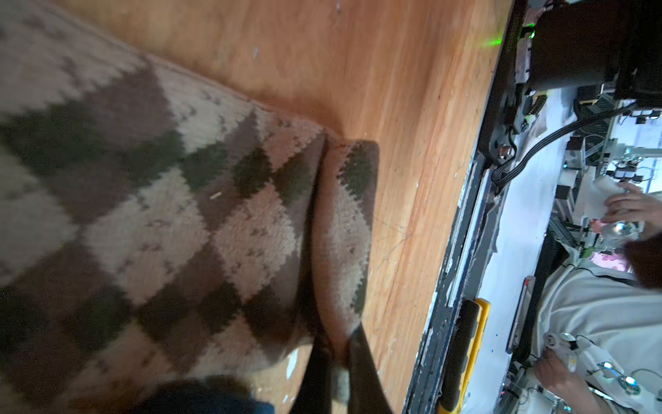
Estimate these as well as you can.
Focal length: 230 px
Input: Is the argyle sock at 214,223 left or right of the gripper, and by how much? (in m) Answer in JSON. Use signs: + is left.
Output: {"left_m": 0.037}
